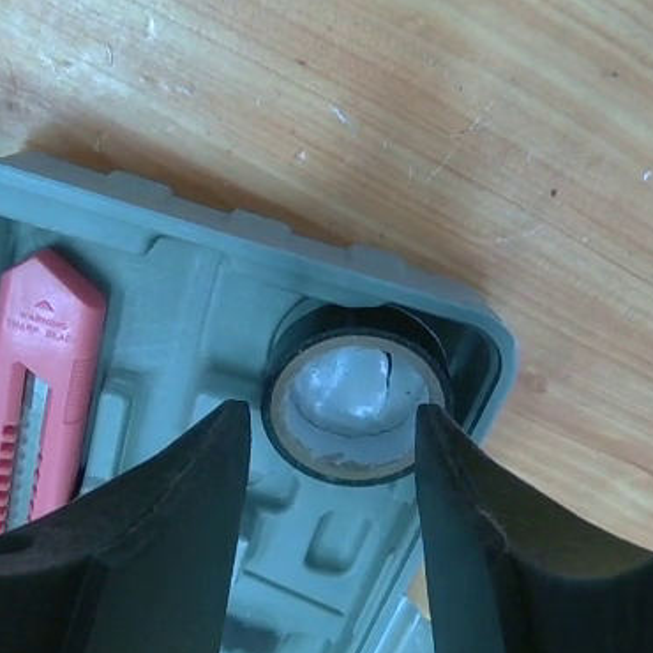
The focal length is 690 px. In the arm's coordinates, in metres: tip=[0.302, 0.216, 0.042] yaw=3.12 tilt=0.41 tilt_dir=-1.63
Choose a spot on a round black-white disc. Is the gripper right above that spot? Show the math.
Round black-white disc: at (352, 394)
Where the gripper would land: (331, 396)
Error right in the image ~ 0.005 m
Error up in the image ~ 0.000 m
Image right, in the arm's axes = (cos(yaw), sin(yaw)) = (cos(3.12), sin(3.12)) = (-1.000, 0.022)
Image up, in the arm's axes = (-sin(yaw), cos(yaw)) = (-0.022, -1.000)
Move = error right * image right + error up * image up = 0.005 * (-1.000, 0.022) + 0.000 * (-0.022, -1.000) = (-0.005, 0.000) m
New position = tip + move = (0.302, 0.216) + (-0.005, 0.000) = (0.297, 0.216) m
Distance to move = sqrt((-0.005)**2 + 0.000**2) = 0.005 m
Lined up (within 0.02 m)? 0.005 < 0.02, so yes
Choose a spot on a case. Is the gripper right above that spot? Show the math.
Case: at (173, 212)
Where the gripper would land: (331, 396)
Error right in the image ~ -0.030 m
Error up in the image ~ 0.044 m
Image right, in the arm's axes = (cos(yaw), sin(yaw)) = (cos(3.12), sin(3.12)) = (-1.000, 0.022)
Image up, in the arm's axes = (-sin(yaw), cos(yaw)) = (-0.022, -1.000)
Move = error right * image right + error up * image up = -0.030 * (-1.000, 0.022) + 0.044 * (-0.022, -1.000) = (0.029, -0.045) m
New position = tip + move = (0.302, 0.216) + (0.029, -0.045) = (0.331, 0.171) m
Distance to move = sqrt(0.029**2 + (-0.045)**2) = 0.054 m
Lined up (within 0.02 m)? 0.054 >= 0.02, so no
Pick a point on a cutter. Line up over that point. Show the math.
Cutter: at (32, 390)
Where the gripper would land: (331, 396)
Error right in the image ~ -0.070 m
Error up in the image ~ -0.001 m
Image right, in the arm's axes = (cos(yaw), sin(yaw)) = (cos(3.12), sin(3.12)) = (-1.000, 0.022)
Image up, in the arm's axes = (-sin(yaw), cos(yaw)) = (-0.022, -1.000)
Move = error right * image right + error up * image up = -0.070 * (-1.000, 0.022) + (-0.001) * (-0.022, -1.000) = (0.070, -0.001) m
New position = tip + move = (0.302, 0.216) + (0.070, -0.001) = (0.372, 0.215) m
Distance to move = sqrt(0.070**2 + (-0.001)**2) = 0.070 m
Lined up before the move (within 0.02 m)? 0.070 >= 0.02, so no
